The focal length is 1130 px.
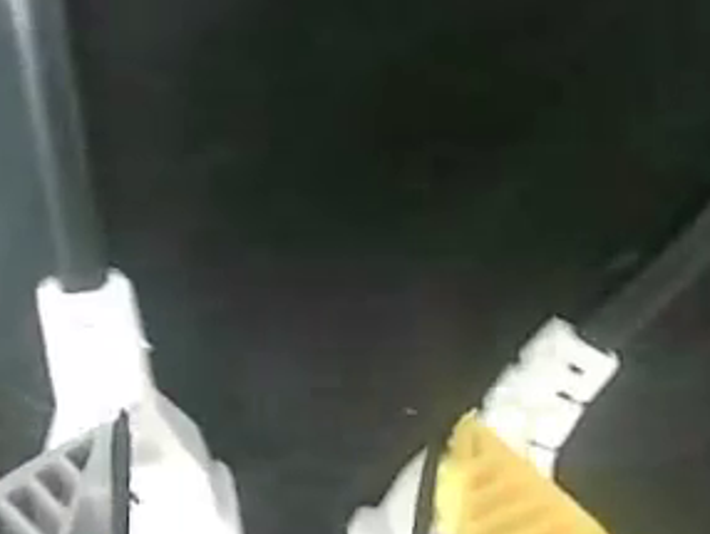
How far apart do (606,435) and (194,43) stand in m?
0.073

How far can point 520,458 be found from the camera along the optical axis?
0.120 metres

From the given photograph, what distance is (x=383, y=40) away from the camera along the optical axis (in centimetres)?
10.4

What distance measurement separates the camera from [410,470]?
0.136 meters

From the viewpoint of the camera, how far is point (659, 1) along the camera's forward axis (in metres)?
0.108

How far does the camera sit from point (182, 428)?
118 millimetres

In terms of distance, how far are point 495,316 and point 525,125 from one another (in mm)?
23

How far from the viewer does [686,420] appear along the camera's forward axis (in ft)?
0.467

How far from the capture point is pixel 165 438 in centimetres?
11.5

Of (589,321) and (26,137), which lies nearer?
(26,137)

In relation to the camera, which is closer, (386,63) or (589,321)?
(386,63)

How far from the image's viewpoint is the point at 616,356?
0.133 m

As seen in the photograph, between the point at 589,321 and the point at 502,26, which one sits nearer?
the point at 502,26

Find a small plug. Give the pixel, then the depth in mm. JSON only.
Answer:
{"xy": [160, 488], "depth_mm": 116}

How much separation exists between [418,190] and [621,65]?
0.022 m

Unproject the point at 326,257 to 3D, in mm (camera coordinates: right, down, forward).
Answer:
(-3, -1, 117)

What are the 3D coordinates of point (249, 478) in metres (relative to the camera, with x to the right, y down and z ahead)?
(-0.012, 0.025, 0.133)

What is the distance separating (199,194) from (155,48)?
0.016m
